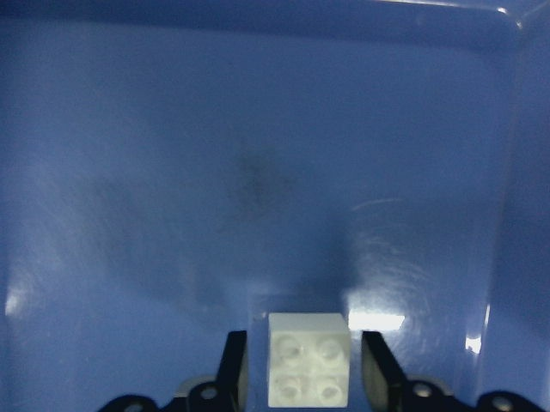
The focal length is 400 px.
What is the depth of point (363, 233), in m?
0.172
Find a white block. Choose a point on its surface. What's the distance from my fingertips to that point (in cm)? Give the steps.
Where the fingertips would meet: pixel (308, 350), depth ≈ 16.0 cm
White block: pixel (308, 366), depth ≈ 15.8 cm
Forward = object depth - fingertip depth = 15.8 - 16.0 = -0.2 cm
Right of the fingertips ≈ 0.0 cm
Down from the fingertips ≈ 0.6 cm
Straight-line distance = √(forward² + right² + down²) = √((-0.2)² + 0.0² + 0.6²) = 0.6 cm
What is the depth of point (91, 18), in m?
0.156
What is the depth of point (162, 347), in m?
0.176
